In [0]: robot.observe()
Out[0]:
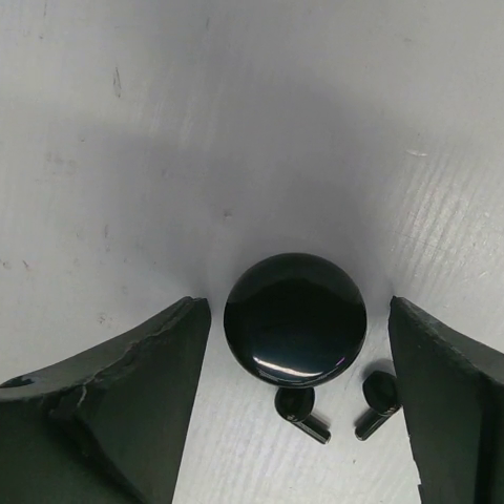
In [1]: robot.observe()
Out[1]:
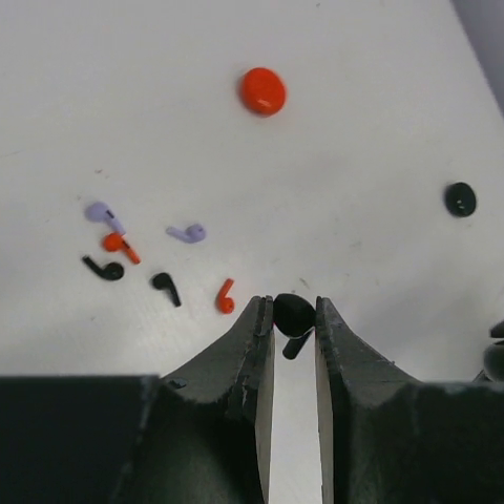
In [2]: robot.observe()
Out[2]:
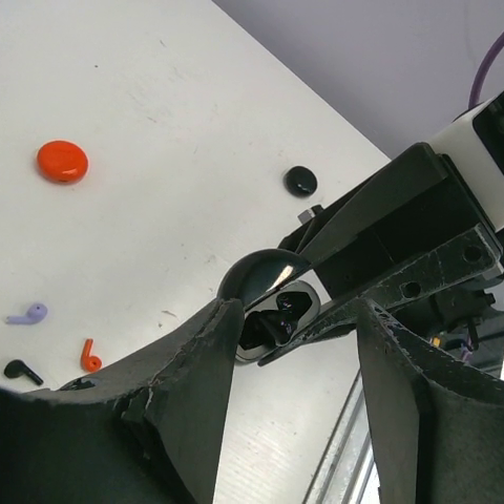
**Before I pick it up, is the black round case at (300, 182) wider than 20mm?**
Yep

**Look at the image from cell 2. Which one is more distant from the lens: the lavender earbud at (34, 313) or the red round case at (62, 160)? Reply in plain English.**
It's the red round case.

